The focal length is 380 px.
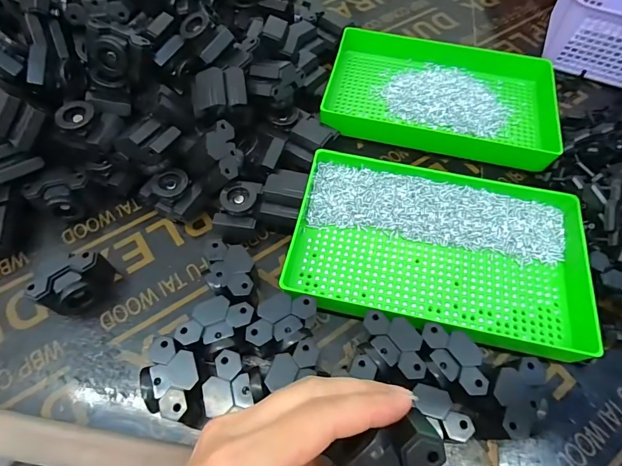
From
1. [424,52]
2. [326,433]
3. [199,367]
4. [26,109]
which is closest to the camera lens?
[326,433]

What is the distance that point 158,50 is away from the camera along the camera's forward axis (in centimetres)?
37.4

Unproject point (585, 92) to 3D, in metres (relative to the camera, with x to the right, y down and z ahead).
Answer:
(0.339, -0.173, 0.476)

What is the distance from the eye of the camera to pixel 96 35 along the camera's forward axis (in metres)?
0.35

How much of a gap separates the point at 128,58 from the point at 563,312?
441mm

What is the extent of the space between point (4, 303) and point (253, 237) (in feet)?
0.71

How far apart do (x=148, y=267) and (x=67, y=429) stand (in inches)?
5.32

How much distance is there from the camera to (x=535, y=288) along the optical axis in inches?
13.15

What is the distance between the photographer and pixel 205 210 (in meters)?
0.38

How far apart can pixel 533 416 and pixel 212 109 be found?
0.37m

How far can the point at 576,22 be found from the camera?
442 mm

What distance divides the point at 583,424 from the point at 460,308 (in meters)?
0.12

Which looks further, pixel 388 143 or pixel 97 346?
pixel 388 143

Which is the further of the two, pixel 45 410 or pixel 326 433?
pixel 45 410

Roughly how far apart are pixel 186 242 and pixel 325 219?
132 millimetres

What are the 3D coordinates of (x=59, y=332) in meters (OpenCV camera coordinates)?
(-0.208, 0.082, 0.317)

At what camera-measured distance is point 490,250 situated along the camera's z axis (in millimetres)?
347

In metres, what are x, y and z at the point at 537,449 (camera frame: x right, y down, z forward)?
(0.167, 0.159, 0.283)

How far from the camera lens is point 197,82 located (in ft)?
1.18

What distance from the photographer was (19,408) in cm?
29.0

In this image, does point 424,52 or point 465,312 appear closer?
point 465,312

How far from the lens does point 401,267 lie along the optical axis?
0.34 meters

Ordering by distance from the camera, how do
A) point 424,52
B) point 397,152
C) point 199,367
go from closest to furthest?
point 199,367 < point 397,152 < point 424,52
